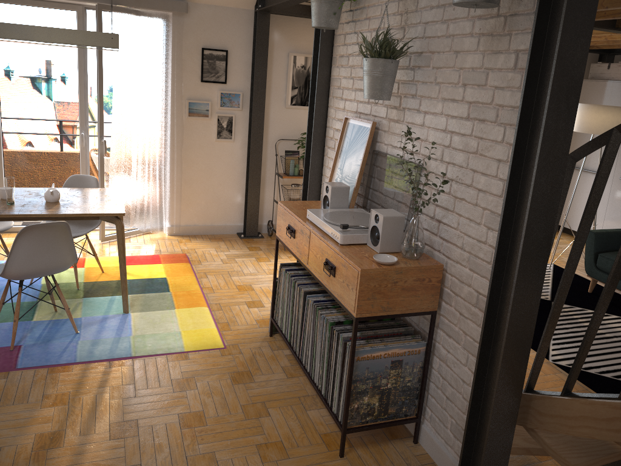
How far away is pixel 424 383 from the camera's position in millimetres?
2638

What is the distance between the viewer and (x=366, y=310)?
2.41 m

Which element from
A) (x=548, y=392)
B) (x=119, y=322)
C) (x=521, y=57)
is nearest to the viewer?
(x=521, y=57)

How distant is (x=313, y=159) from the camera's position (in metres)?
3.95

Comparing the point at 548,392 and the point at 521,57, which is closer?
the point at 521,57

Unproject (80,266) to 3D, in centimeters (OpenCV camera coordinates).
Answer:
(-199, 48, 465)

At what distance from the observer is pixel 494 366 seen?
7.06ft

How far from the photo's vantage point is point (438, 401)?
8.53ft

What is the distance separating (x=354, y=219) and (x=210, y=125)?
10.3ft

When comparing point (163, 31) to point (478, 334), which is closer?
point (478, 334)

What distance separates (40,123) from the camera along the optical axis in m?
5.29

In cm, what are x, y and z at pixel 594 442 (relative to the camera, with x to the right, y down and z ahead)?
(114, 93, 216)

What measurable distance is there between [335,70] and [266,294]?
1.87 metres

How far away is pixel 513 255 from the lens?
205 cm

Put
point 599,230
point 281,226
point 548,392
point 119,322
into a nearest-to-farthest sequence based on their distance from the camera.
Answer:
point 548,392, point 281,226, point 119,322, point 599,230

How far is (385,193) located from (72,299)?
2.51 m

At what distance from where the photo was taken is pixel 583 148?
2.03 meters

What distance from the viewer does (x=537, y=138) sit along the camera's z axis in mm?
1925

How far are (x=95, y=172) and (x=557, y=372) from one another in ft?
16.9

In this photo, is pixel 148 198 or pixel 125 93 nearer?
pixel 125 93

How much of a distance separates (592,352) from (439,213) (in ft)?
7.06

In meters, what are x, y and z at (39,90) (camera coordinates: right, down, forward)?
(-2.63, -1.16, 5.21)

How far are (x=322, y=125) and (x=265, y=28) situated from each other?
6.47 feet
